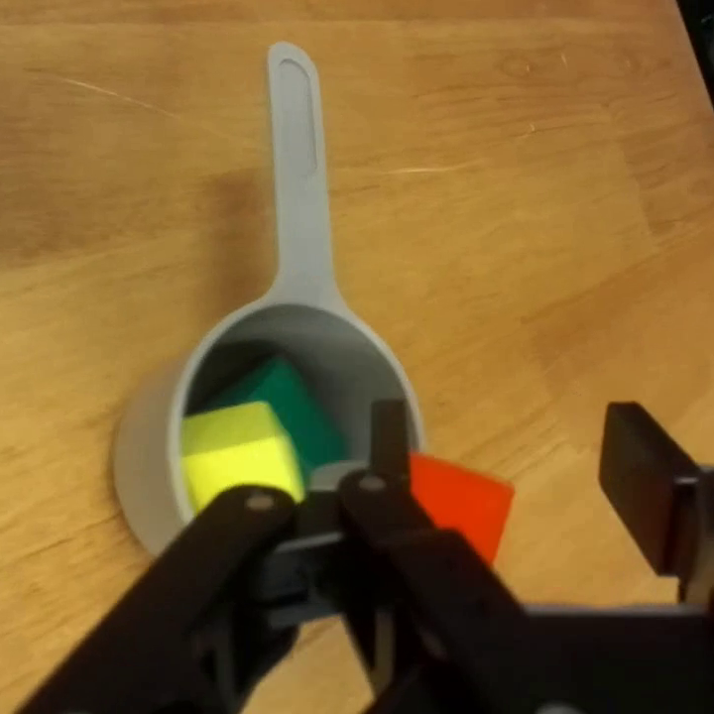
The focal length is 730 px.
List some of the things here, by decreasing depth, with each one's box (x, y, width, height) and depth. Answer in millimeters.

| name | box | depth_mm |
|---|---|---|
| green block | [207, 357, 141, 131] | 234 |
| gray measuring cup | [113, 43, 311, 510] | 227 |
| yellow block | [181, 402, 122, 111] | 195 |

